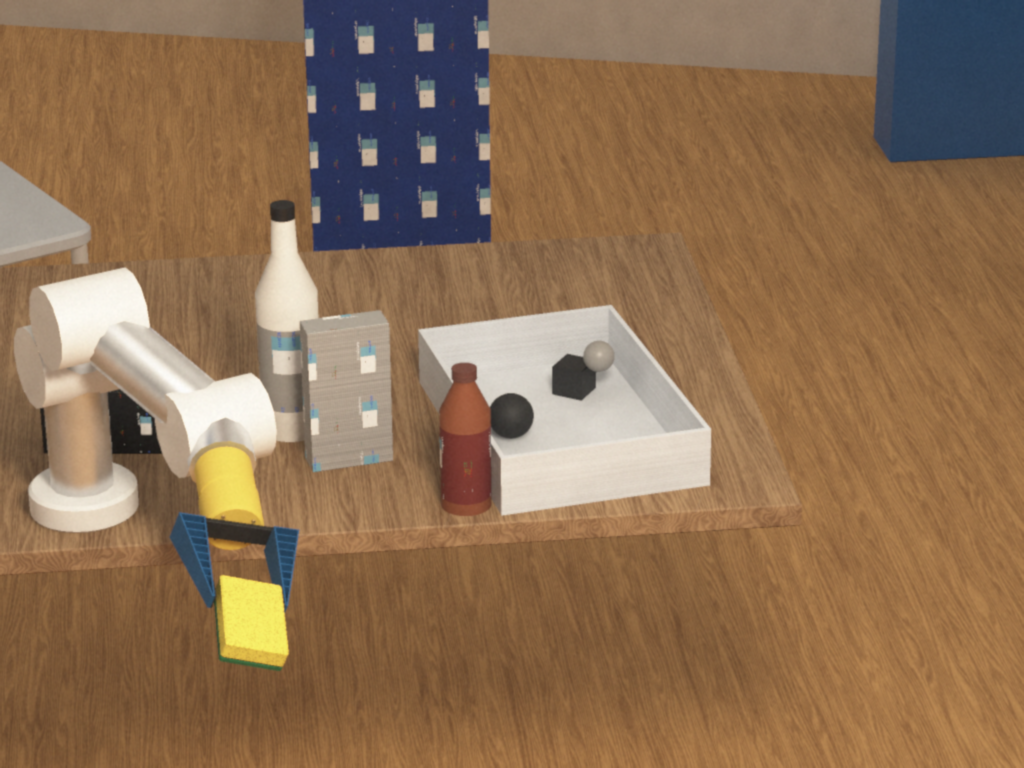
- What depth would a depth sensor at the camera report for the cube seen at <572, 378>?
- About 3.62 m.
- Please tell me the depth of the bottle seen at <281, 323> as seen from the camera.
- About 3.46 m.
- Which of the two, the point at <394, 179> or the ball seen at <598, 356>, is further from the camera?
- The point at <394, 179>.
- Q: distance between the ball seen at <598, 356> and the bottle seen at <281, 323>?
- About 0.41 m.
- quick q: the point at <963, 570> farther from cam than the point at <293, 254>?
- Yes.
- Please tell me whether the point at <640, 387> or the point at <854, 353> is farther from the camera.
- The point at <854, 353>.
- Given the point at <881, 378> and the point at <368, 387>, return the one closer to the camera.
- The point at <368, 387>.
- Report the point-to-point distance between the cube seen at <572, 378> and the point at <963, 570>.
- About 1.24 m.
